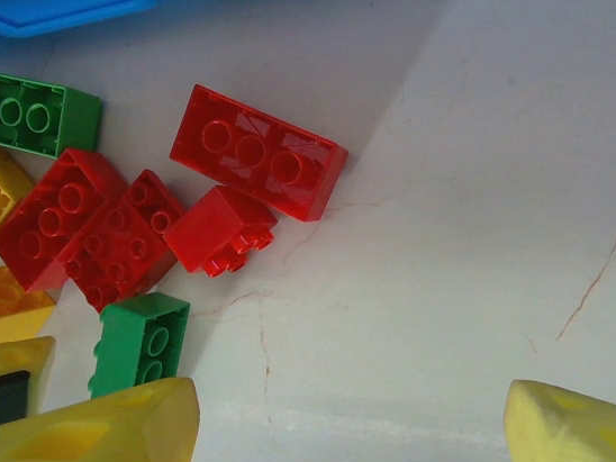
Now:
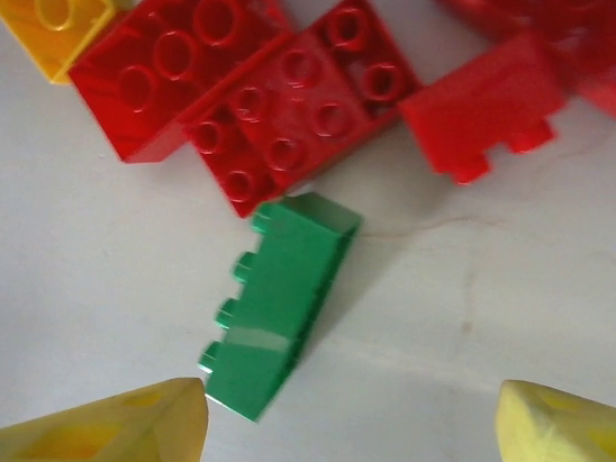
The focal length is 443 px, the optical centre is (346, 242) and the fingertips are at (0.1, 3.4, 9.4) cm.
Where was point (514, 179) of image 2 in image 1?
[272, 264]
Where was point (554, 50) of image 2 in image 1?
[245, 191]
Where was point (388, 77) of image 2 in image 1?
[165, 218]
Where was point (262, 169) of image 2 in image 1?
[109, 283]
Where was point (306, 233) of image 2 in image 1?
[127, 321]
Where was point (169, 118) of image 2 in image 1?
[50, 260]
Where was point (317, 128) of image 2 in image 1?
[133, 254]
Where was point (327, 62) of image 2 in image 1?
[133, 214]
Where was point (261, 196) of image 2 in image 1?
[108, 301]
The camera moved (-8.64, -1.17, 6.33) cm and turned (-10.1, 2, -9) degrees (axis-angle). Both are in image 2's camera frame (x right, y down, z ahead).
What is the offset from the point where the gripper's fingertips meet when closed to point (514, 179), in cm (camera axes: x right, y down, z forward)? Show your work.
Same point in image 1: (272, 264)
Lens distortion: small
Without the rotation = (272, 264) rotated by (10.1, -2, 9) degrees = (259, 172)
Disparity in x = 259 - 514 = -255 px
Pixels from centre = 259 - 346 = -87 px
Depth = (focal length × move right - pixels from centre × move ahead) / disparity = (443 × (-8.64) - (-87) × 6.33) / (-255) = (-3827.52 - (-550.71)) / (-255) = -3276.81 / (-255) = 12.9 cm
Right of the camera = (x - centre x) × depth / focal length = (514 - 346) × 12.9 / 443 = 4.9 cm
Down from the camera = (y - centre y) × depth / focal length = (179 - 242) × 12.9 / 443 = -1.8 cm
Offset = (right, down, depth) - fingertips = (4.9, -1.8, 12.9) - (0.1, 3.4, 9.4) = (4.8, -5.2, 3.5) cm
If I closed now, would that point be between the fingertips? no
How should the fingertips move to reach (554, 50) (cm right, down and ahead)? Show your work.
Same point in image 1: (245, 191)
Lens distortion: small
Without the rotation = (245, 191) rotated by (10.1, -2, 9) degrees = (240, 91)
Disparity in x = 240 - 554 = -314 px
Pixels from centre = 240 - 346 = -106 px
Depth = (focal length × move right - pixels from centre × move ahead) / disparity = (443 × (-8.64) - (-106) × 6.33) / (-314) = (-3827.52 - (-670.98)) / (-314) = -3156.54 / (-314) = 10.1 cm
Right of the camera = (x - centre x) × depth / focal length = (554 - 346) × 10.1 / 443 = 4.7 cm
Down from the camera = (y - centre y) × depth / focal length = (50 - 242) × 10.1 / 443 = -4.4 cm
Offset = (right, down, depth) - fingertips = (4.7, -4.4, 10.1) - (0.1, 3.4, 9.4) = (4.6, -7.8, 0.7) cm
If I closed now, would that point be between the fingertips? no
